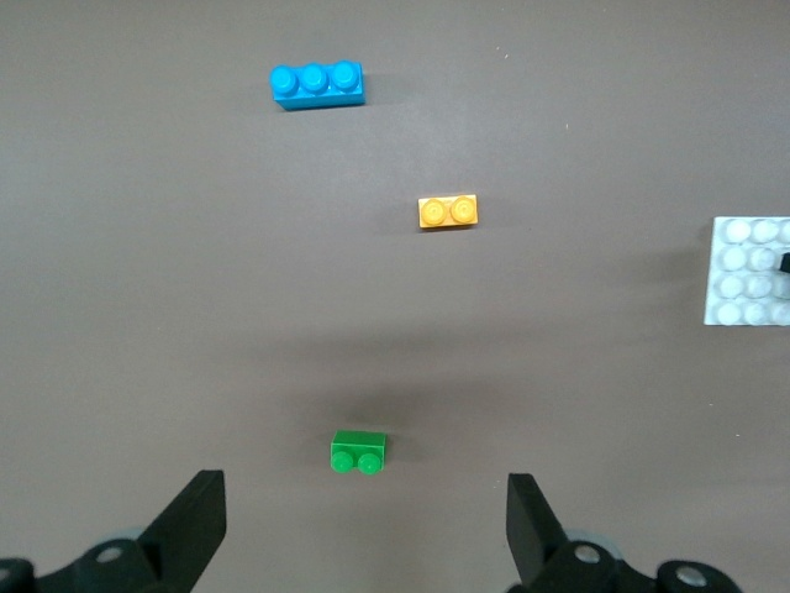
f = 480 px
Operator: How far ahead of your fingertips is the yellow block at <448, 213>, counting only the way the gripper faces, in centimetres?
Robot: 36.8 cm
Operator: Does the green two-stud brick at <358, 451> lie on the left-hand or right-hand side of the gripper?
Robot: left
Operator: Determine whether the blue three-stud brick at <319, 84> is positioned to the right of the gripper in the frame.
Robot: no
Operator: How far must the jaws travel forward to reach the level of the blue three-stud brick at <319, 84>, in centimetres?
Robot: 34.9 cm
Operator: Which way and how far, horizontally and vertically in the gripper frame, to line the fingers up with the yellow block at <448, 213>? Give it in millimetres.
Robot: right: 64 mm, up: 127 mm
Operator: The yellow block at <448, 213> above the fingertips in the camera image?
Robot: yes
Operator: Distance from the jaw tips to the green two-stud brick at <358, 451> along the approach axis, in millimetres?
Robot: 394 mm
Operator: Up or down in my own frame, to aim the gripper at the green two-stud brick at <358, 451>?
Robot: down
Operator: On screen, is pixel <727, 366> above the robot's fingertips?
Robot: yes
